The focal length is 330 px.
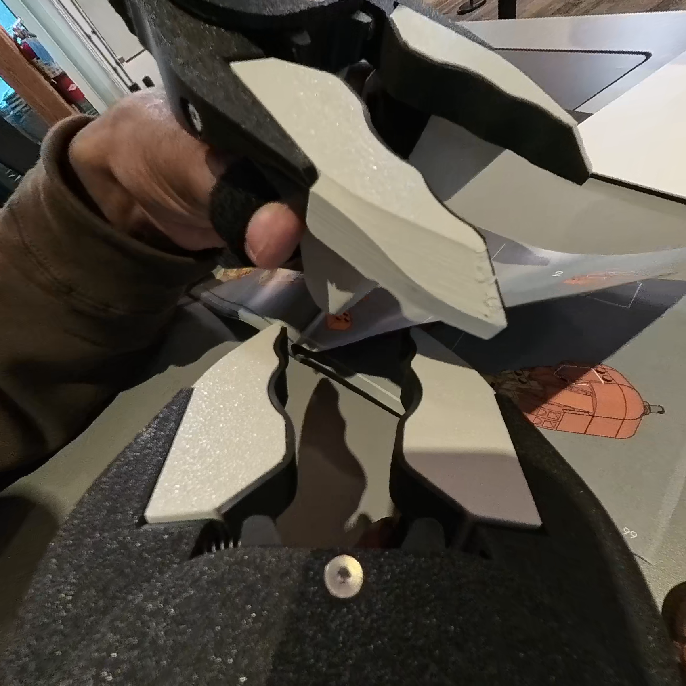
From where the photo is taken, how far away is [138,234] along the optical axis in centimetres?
16.8

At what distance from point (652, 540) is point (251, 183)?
6.91 inches

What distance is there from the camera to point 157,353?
286 mm

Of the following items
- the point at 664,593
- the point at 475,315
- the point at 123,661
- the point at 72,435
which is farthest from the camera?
the point at 72,435

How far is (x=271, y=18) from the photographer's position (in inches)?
3.50

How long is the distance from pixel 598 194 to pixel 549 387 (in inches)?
5.66

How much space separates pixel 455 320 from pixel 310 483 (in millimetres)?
126

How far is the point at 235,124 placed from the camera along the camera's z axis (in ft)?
0.24

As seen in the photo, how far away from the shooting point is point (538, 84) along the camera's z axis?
0.995 feet

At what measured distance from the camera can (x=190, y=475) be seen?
0.07 metres

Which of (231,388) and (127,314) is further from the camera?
(127,314)

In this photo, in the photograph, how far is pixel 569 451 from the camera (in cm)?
13.3

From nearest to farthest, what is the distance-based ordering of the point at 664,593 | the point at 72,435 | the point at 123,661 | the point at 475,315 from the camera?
the point at 123,661 < the point at 475,315 < the point at 664,593 < the point at 72,435

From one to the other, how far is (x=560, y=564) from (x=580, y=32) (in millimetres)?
480

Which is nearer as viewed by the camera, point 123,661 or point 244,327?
point 123,661

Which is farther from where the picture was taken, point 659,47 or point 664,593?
point 659,47

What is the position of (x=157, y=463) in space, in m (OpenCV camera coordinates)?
(-0.040, 0.026, 0.070)

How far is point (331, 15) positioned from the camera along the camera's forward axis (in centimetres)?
10.3

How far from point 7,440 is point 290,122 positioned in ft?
0.95

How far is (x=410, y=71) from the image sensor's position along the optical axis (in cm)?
11.5

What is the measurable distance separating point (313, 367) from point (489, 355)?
0.10 m

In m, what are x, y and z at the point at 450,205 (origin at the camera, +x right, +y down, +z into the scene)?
(0.082, -0.106, 0.253)

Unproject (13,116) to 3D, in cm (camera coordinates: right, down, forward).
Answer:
(-325.2, -221.7, 325.5)
